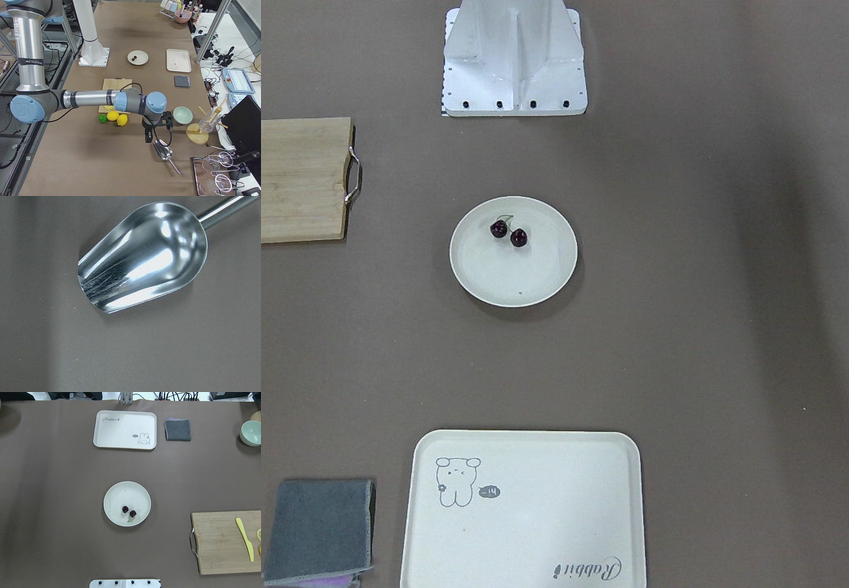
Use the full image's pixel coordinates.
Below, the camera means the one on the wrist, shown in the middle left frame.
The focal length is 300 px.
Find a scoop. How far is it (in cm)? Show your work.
Position in the image: (145, 257)
Edge pixels: (159, 202), (205, 260)
Size in pixels = sqrt((205 - 159)**2 + (260 - 202)**2) = 74 px
Actual size ~ 7.8 cm
Distance = focal length * actual size / size in pixels = 300 * 7.8 / 74 = 31.6 cm
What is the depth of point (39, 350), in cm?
36.7
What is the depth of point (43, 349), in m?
0.367
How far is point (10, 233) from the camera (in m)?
0.362
